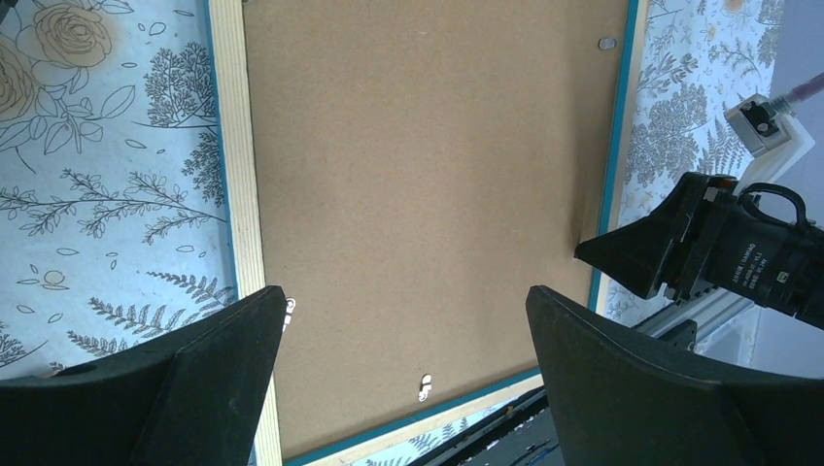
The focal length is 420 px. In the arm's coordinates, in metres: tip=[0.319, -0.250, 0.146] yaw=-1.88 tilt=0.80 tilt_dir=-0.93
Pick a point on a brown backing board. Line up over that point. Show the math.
Brown backing board: pixel (433, 102)
Where the gripper would land: (299, 222)
Error right in the image ~ 0.095 m
Error up in the image ~ 0.074 m
Image right, in the arm's axes = (cos(yaw), sin(yaw)) = (cos(-1.88), sin(-1.88)) = (-0.304, -0.953)
Image up, in the arm's axes = (-sin(yaw), cos(yaw)) = (0.953, -0.304)
Move = error right * image right + error up * image up = 0.095 * (-0.304, -0.953) + 0.074 * (0.953, -0.304) = (0.042, -0.113) m
Target = tip + move = (0.319, -0.250) + (0.042, -0.113) = (0.361, -0.363) m
Distance to move = sqrt(0.042**2 + (-0.113)**2) = 0.121 m
Already lined up (within 0.02 m)? 0.121 >= 0.02, so no
